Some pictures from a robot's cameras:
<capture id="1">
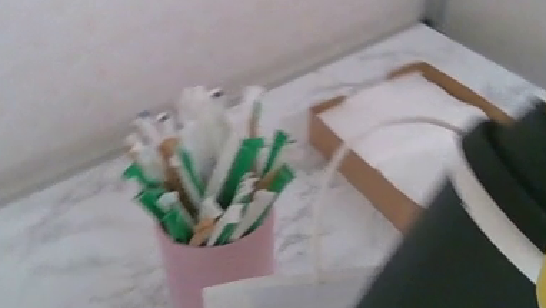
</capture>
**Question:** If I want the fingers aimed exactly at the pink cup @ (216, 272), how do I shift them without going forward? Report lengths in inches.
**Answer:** That's 1.4 inches to the left and 11.2 inches down.

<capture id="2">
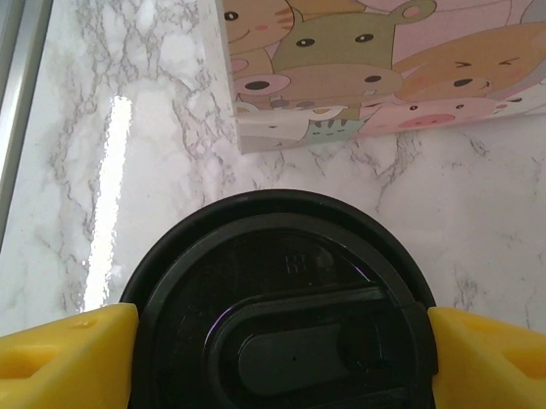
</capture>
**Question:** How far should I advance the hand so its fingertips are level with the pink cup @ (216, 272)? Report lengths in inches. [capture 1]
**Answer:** About 10.2 inches, forward only.

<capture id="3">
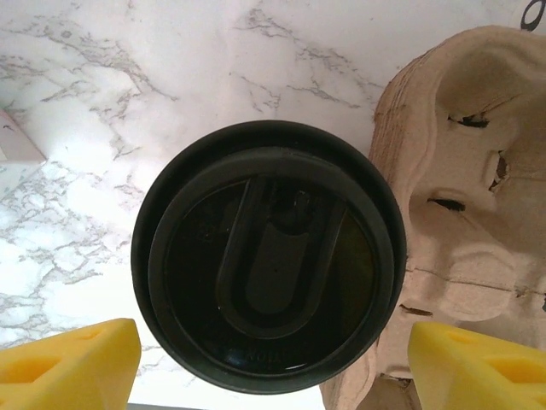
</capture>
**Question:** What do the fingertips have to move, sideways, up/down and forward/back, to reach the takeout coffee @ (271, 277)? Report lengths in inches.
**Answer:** 0.0 inches to the left, 0.5 inches up and 0.4 inches forward, gripper frame.

